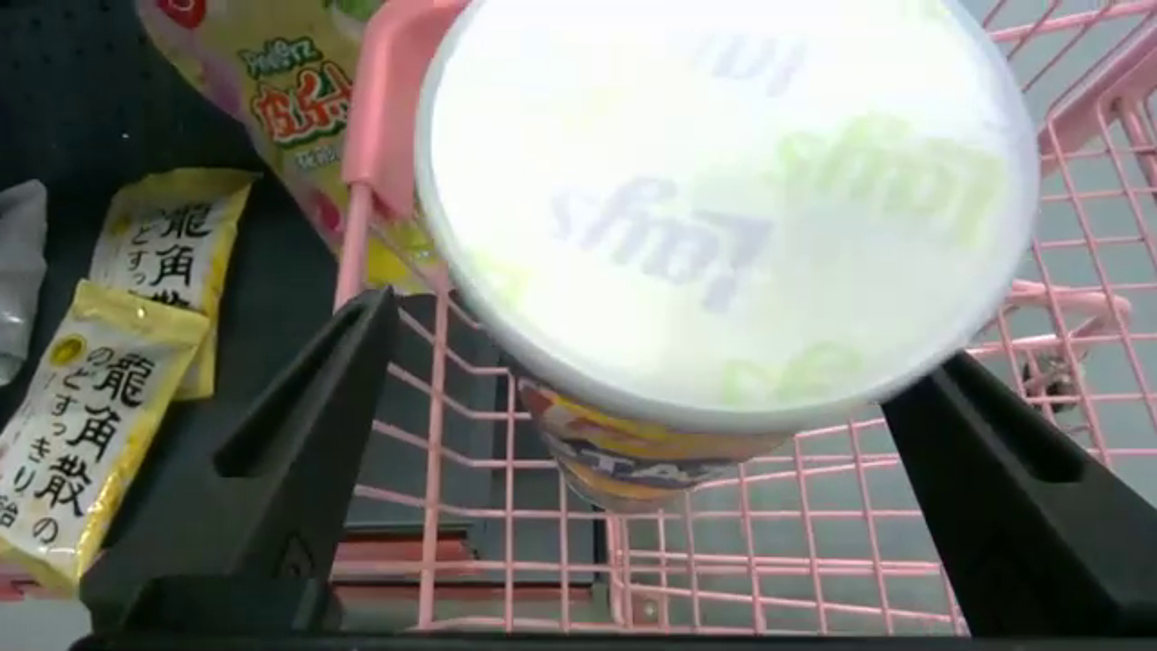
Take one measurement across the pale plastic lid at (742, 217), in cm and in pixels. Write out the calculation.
Actual size ≈ 6.6 cm
Opposite edges: (427, 217), (1033, 217)
Size in the image = 1033 − 427 = 606 px
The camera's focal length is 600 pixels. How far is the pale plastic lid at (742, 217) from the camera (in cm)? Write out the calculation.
Depth = focal length × actual size ÷ size in the image = 600 × 6.6 ÷ 606 = 6.5 cm
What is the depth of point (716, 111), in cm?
6.8
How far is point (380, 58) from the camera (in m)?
0.203
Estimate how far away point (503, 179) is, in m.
0.066
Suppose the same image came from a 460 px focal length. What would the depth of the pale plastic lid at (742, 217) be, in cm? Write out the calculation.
Depth = focal length × actual size ÷ size in the image = 460 × 6.6 ÷ 606 = 5.0 cm
